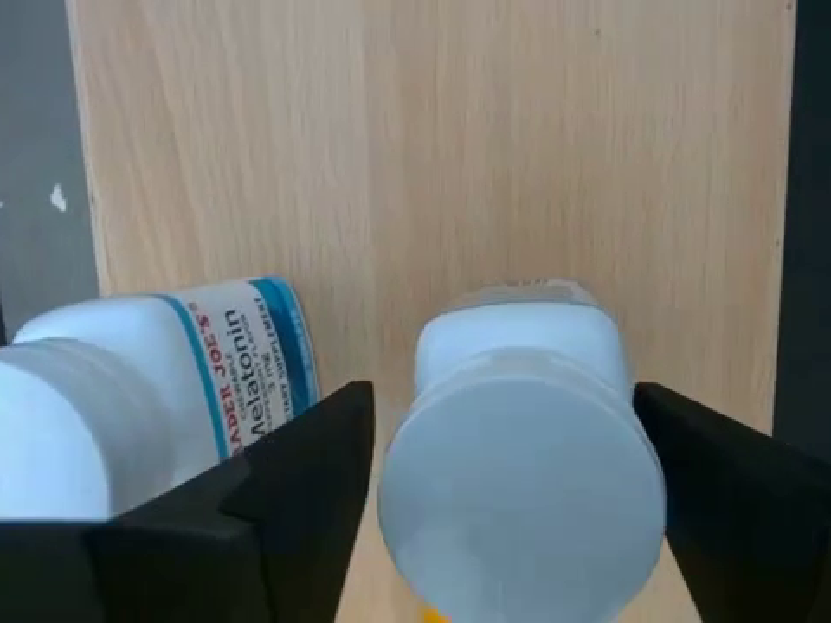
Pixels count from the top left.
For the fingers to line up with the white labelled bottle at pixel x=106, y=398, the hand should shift 66 millimetres left.
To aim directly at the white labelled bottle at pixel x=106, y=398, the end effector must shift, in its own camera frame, up.
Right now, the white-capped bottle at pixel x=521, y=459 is 39 millimetres from the gripper tips.
